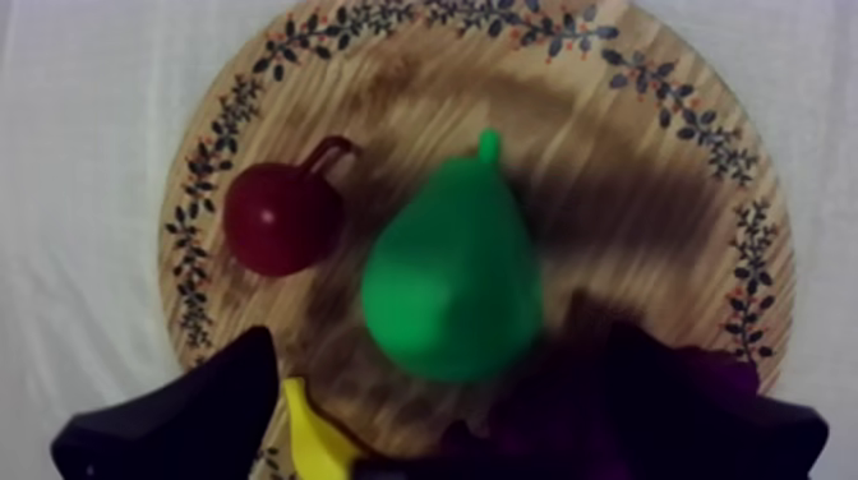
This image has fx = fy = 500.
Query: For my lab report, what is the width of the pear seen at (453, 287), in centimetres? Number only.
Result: 6.6
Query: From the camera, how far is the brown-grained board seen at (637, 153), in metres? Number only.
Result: 0.191
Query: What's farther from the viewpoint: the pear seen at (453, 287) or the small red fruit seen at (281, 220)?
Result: small red fruit
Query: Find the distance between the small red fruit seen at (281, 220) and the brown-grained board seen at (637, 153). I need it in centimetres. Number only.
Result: 14.8
